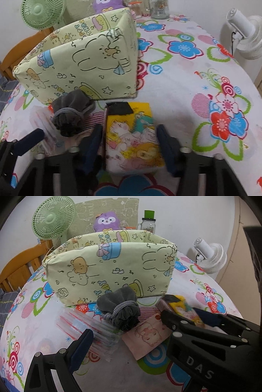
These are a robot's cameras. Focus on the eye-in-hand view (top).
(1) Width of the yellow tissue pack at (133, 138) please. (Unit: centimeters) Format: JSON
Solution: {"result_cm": 4.4}
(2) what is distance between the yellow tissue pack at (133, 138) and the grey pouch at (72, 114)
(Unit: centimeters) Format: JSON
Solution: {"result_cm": 7.8}
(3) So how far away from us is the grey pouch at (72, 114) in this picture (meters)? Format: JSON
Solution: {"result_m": 0.129}
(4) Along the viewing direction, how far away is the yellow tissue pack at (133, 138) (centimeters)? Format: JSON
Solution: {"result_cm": 10.0}
